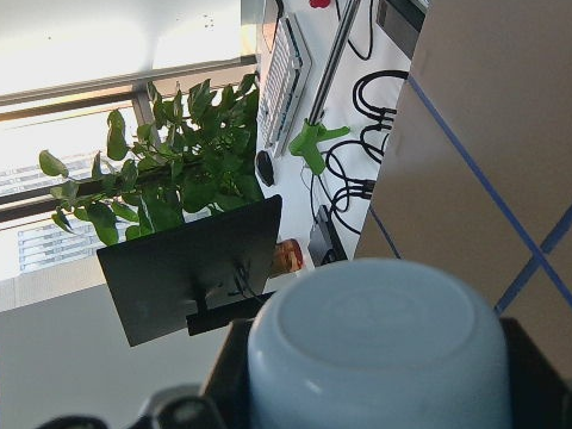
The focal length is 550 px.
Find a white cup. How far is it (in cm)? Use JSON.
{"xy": [370, 344], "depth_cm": 11.3}
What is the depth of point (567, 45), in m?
0.399
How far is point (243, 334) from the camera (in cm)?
14.2
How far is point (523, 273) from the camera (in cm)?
50.1
